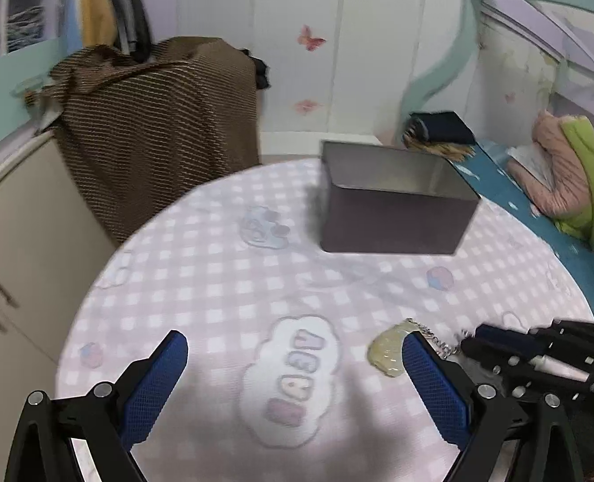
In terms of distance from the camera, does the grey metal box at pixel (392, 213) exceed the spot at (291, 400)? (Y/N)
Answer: Y.
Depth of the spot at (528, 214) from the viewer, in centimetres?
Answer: It's 85.3 cm away.
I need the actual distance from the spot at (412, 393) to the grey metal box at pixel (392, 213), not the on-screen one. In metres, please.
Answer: About 0.139 m.
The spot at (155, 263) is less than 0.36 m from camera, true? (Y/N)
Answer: Y.
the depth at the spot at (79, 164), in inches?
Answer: I'd estimate 22.9 in.
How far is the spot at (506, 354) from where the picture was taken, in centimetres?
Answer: Looks like 12.3 cm.
